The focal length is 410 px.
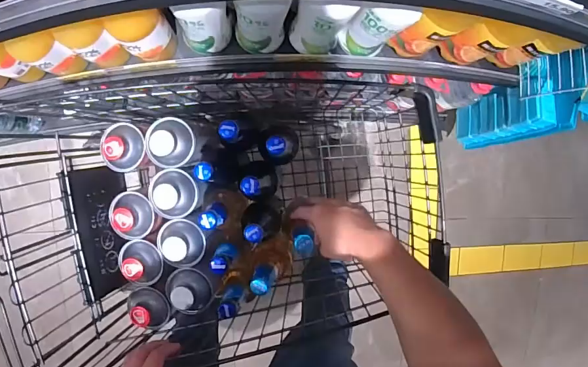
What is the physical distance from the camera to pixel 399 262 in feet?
1.47

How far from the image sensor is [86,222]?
603mm

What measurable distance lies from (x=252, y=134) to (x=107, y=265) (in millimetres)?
343

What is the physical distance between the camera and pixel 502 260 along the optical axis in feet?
4.53

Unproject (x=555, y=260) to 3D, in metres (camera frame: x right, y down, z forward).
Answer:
(1.111, 0.262, 1.415)

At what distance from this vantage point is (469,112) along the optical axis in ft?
3.38

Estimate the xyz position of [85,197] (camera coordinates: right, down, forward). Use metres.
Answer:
(-0.342, 0.016, 0.605)

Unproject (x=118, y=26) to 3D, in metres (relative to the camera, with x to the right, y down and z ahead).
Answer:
(-0.235, -0.232, 0.504)

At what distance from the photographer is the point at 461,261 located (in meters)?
1.36

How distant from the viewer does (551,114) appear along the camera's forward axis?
0.69 meters

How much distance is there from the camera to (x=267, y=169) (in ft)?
2.06

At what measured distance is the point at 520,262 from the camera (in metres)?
1.39

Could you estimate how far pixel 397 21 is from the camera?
0.53 metres
